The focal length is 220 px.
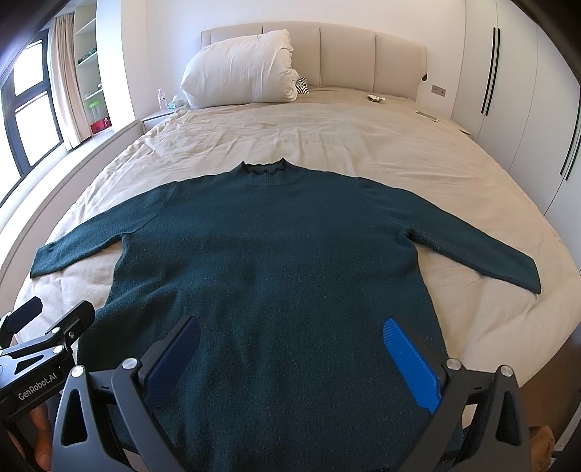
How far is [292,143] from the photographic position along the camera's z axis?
1.906 ft

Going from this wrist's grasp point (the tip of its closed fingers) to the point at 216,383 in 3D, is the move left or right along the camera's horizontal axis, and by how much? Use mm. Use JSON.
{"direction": "left", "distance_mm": 78}

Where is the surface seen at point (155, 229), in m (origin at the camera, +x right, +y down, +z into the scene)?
(-0.235, -0.040, 0.336)

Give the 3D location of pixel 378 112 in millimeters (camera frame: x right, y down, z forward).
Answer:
(441, -708, 909)

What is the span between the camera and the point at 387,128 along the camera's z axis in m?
0.733

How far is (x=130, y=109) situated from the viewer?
4.010 feet

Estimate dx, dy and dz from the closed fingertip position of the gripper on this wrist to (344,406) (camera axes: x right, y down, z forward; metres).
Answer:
(0.051, 0.114, 0.048)

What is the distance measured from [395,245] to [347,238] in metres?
0.076

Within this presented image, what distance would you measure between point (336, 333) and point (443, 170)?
0.600 m

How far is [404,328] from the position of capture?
0.092 metres

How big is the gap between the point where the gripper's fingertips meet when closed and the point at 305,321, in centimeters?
12.0

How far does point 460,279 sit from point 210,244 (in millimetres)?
390

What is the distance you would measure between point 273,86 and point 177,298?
3.631 feet

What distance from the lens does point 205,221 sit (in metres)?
0.349

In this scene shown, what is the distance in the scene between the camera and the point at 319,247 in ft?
1.026

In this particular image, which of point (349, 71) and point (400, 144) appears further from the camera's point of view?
point (349, 71)

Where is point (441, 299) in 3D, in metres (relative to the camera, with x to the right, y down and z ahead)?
(0.209, 0.065, 0.255)

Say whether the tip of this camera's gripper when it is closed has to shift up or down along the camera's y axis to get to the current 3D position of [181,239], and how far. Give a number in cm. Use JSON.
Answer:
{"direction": "up", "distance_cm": 5.8}

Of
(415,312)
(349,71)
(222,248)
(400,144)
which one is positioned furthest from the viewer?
(349,71)

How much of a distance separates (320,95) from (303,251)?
1.322 meters

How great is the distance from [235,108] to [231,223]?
90.0 centimetres

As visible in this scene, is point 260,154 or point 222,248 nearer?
point 222,248

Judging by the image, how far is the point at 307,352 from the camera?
0.712ft

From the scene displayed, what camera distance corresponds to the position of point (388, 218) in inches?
13.74

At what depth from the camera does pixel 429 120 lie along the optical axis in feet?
3.111

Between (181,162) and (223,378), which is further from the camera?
(181,162)

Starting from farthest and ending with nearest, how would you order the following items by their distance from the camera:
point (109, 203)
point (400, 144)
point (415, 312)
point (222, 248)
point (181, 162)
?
point (400, 144)
point (181, 162)
point (109, 203)
point (222, 248)
point (415, 312)
